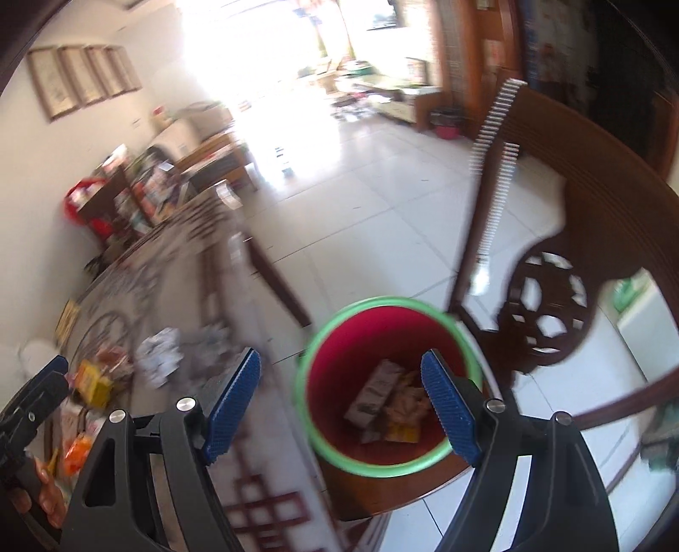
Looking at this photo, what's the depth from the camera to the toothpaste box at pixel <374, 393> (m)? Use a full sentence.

Looking through the camera, the toothpaste box at pixel <374, 393> is about 0.479 meters away.

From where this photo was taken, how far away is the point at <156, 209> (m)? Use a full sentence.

The camera sees the point at <156, 209> at a depth of 1.282 meters.

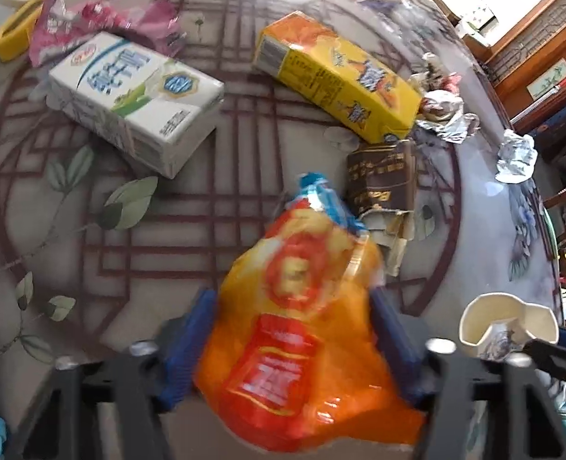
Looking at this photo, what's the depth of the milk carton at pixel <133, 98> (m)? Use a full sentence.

Looking through the camera, the milk carton at pixel <133, 98> is about 0.122 meters away.

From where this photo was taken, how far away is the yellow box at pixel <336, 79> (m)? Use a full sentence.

The camera sees the yellow box at pixel <336, 79> at a depth of 0.176 meters.

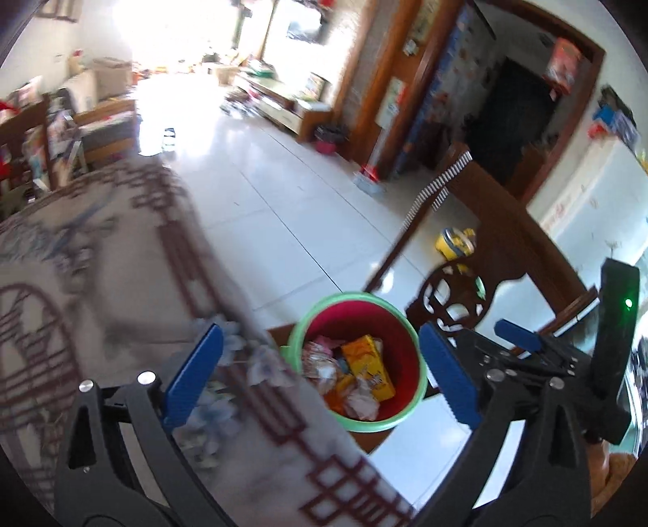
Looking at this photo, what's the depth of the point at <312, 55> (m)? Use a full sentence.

Looking through the camera, the point at <312, 55> is about 2.201 meters away.

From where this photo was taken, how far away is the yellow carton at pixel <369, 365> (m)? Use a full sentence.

The camera sees the yellow carton at pixel <369, 365> at a depth of 0.422 meters.

